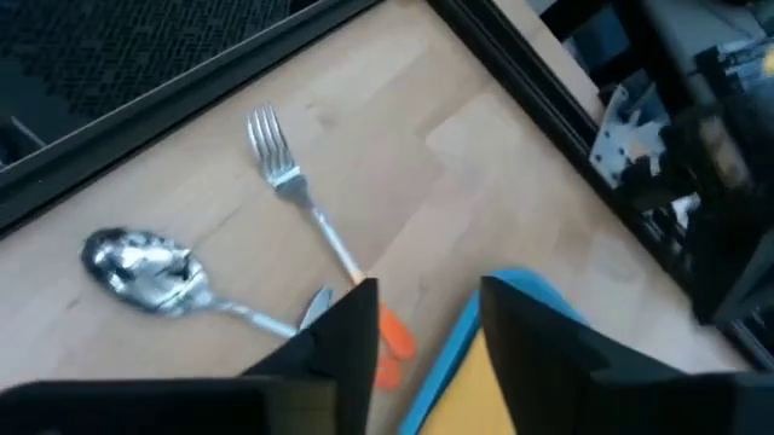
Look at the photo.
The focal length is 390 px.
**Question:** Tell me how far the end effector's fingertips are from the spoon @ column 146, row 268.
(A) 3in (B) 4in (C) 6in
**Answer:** C

